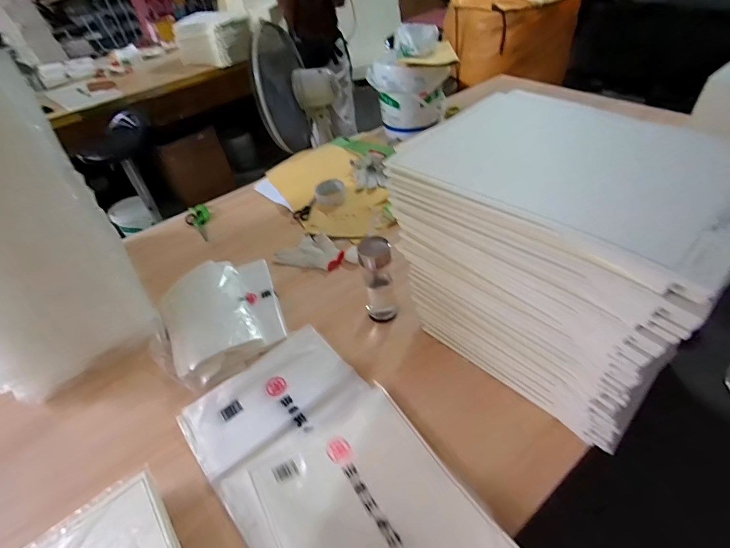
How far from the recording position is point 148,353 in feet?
2.76

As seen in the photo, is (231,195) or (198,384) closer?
(198,384)

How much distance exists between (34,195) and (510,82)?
1.56 m

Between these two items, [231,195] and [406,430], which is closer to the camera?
[406,430]

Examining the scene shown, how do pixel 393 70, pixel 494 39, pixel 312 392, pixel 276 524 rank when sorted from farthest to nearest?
pixel 494 39, pixel 393 70, pixel 312 392, pixel 276 524

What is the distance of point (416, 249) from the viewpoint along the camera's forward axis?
628 millimetres

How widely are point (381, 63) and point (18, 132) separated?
102.9 cm

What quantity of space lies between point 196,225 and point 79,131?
4.713 feet

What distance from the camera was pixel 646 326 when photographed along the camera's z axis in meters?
0.36

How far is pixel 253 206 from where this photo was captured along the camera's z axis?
3.984ft

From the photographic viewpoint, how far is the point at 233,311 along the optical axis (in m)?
0.87

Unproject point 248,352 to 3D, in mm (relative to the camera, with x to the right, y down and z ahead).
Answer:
(-240, 163, 813)

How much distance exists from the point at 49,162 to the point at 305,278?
51.6 centimetres

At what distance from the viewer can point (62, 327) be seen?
2.517 feet

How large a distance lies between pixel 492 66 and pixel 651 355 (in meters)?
2.02

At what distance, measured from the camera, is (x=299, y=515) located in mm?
555

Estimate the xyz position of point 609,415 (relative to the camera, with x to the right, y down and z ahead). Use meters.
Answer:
(0.327, 0.189, 0.507)

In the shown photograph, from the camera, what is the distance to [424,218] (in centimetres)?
53.9

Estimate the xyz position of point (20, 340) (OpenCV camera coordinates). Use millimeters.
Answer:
(-631, 123, 734)

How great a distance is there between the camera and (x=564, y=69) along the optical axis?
204.9cm

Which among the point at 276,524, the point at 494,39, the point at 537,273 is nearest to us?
the point at 537,273

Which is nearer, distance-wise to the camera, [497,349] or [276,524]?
[276,524]

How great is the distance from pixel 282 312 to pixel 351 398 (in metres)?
0.28
